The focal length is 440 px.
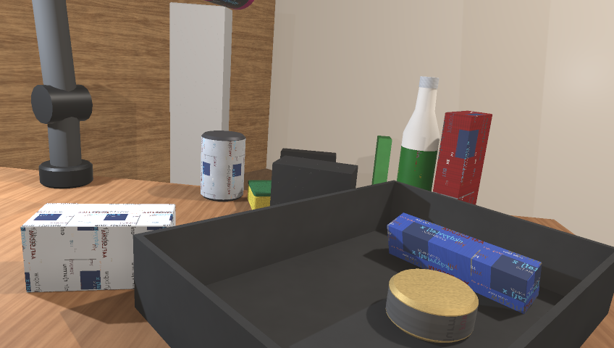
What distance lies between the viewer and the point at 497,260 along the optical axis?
47.1 centimetres

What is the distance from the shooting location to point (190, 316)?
332 mm

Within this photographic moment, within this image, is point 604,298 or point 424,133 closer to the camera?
point 604,298

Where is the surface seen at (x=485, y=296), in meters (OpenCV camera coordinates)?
(0.199, 0.137, 0.487)

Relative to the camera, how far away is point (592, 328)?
1.426ft

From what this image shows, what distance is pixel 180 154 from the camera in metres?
2.24

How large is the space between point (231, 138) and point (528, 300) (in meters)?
0.48

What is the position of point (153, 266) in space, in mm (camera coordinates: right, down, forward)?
(-131, 79, 374)

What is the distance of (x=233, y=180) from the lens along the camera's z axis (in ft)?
2.41

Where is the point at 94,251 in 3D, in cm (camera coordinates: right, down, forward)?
(-21.0, 7.6, 43.2)

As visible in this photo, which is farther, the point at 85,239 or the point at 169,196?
the point at 169,196

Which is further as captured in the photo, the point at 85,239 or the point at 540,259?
the point at 540,259

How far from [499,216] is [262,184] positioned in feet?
1.21

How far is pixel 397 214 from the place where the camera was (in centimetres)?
66.4

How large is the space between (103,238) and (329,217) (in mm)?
272

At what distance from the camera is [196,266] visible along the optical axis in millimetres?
450

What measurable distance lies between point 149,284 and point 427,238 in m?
0.32

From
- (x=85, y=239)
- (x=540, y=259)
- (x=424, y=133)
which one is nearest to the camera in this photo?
(x=85, y=239)

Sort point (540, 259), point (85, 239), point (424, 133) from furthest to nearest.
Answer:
point (424, 133), point (540, 259), point (85, 239)

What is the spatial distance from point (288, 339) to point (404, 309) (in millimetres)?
110

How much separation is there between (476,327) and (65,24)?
0.74m

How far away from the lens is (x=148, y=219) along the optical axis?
45.4 centimetres

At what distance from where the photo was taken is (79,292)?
0.44m
